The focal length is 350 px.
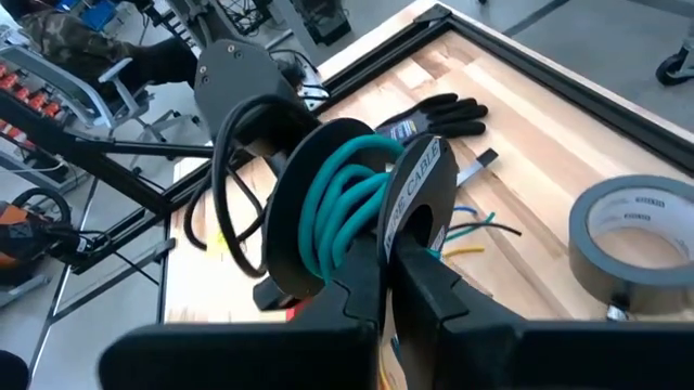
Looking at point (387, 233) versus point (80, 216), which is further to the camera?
point (80, 216)

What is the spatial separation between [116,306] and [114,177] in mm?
1797

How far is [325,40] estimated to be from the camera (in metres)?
2.84

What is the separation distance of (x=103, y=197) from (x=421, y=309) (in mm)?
3680

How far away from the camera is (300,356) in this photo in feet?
0.11

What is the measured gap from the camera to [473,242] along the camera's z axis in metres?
0.43

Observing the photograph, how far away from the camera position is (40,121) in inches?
23.11

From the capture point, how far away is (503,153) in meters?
0.49

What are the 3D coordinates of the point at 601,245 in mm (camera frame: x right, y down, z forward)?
(269, 55, 364)

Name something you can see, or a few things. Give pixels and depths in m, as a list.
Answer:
- black spool [284,222]: 0.115 m
- black glove [445,108]: 0.564 m

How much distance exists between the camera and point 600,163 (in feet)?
1.37

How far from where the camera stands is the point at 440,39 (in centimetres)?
72.0

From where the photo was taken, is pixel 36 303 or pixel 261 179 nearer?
pixel 261 179

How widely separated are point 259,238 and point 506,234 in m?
0.40

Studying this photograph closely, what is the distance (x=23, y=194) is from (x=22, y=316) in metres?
1.04

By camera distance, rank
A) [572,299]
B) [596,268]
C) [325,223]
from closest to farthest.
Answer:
[325,223] < [596,268] < [572,299]

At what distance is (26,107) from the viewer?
1.885 feet

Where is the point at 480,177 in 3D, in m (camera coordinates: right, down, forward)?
(0.188, -0.022, 0.482)
